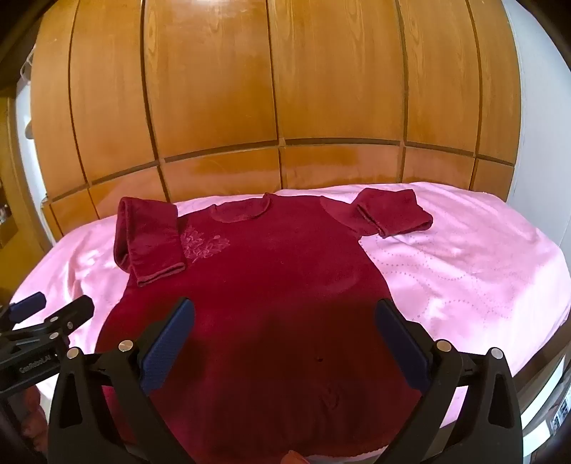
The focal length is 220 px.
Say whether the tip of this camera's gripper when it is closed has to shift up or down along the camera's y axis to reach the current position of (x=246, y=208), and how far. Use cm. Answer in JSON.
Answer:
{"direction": "up", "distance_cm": 10.1}

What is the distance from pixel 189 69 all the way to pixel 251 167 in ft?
1.20

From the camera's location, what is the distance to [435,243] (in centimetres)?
38.2

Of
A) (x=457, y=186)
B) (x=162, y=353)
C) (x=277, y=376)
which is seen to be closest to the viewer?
(x=162, y=353)

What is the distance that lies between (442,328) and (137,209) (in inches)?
21.72

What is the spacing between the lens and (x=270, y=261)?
13.70 inches

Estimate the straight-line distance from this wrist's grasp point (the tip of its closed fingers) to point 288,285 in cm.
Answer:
17.5

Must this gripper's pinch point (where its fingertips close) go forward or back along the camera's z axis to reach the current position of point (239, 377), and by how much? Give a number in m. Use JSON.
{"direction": "forward", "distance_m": 0.063}

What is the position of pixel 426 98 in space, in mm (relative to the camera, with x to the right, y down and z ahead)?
(467, -459, 506)

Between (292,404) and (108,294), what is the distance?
0.37m

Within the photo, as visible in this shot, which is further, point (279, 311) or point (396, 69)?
point (396, 69)

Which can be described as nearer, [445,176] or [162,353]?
[162,353]

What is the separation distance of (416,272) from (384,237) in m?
0.11

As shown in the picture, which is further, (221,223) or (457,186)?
(457,186)

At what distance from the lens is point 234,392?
0.578 feet

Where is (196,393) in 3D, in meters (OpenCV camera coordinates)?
(-0.094, 0.163, 0.172)

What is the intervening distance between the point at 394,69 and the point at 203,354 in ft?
2.66

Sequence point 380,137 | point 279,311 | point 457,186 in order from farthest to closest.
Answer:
point 457,186, point 380,137, point 279,311

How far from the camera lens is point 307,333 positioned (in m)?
0.23

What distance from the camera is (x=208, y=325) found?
0.823 ft

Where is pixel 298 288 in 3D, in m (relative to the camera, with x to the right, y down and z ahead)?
(0.018, 0.070, 0.295)

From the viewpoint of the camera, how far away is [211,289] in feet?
1.00

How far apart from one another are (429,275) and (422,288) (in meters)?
0.04

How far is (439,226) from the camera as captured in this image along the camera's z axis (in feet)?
1.42

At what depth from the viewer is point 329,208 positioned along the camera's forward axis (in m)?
0.48

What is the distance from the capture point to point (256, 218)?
463mm

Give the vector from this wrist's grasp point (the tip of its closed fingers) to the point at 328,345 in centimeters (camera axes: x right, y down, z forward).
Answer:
(4.6, 8.2, 8.8)
